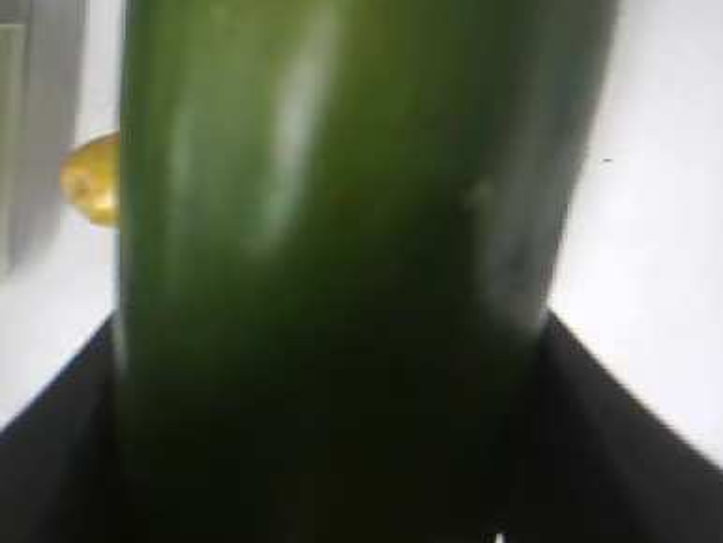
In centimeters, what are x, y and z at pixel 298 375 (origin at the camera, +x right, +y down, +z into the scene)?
(-0.5, 0.9, 7.9)

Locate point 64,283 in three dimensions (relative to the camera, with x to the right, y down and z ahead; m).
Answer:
(-0.107, 0.004, 0.332)

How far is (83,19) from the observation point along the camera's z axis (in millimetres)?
302

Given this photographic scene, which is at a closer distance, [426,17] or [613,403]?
[426,17]

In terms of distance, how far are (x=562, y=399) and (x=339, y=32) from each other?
0.152 feet

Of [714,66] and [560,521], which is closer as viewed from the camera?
[560,521]

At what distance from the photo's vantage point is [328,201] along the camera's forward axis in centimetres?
7.2

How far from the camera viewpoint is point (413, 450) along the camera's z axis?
8.6 centimetres

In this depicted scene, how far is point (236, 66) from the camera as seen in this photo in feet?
0.227

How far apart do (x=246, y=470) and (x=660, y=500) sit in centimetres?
3.5

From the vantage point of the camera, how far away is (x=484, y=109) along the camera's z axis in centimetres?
7.3

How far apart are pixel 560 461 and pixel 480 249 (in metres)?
0.025

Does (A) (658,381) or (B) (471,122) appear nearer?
(B) (471,122)

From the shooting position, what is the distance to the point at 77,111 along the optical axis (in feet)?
1.024

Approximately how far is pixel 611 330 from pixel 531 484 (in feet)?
0.662

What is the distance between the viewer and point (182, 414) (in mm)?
84

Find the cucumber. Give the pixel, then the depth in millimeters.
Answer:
[347,167], 71 millimeters

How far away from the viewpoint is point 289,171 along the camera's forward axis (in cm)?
7.1
